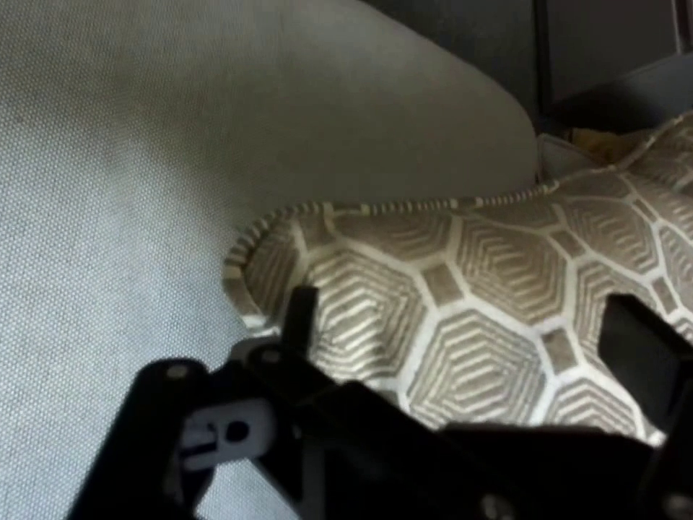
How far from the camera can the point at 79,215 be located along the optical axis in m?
0.202

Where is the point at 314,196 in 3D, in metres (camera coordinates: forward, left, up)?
(0.271, 0.016, 0.032)

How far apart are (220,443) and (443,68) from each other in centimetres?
31.4

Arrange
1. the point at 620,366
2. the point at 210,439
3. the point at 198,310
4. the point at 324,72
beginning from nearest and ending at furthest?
the point at 210,439 → the point at 620,366 → the point at 198,310 → the point at 324,72

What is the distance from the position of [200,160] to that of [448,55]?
221mm

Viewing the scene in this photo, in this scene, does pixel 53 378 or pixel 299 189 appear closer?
pixel 53 378

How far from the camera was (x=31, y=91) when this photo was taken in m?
0.197

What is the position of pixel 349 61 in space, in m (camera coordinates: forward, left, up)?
(0.303, -0.002, 0.114)

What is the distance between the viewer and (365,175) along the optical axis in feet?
0.968

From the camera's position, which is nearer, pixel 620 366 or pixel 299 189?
pixel 620 366

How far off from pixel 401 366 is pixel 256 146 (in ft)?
0.449

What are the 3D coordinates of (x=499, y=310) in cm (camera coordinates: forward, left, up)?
(17.6, -5.1, -1.7)

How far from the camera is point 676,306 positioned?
20.5cm

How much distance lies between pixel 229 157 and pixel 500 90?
0.841 ft

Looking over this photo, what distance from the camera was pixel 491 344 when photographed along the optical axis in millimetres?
172

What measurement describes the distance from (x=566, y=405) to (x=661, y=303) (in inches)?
2.47

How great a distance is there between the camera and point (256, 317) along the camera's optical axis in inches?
6.57

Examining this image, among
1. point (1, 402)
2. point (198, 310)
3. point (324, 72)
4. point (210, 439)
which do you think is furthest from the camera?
point (324, 72)

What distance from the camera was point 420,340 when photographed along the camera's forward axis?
0.169 meters

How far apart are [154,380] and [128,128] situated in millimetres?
147

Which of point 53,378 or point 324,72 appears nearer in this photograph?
point 53,378

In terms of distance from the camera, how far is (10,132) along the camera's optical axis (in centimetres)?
19.2

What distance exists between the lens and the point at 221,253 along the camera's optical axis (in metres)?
0.236
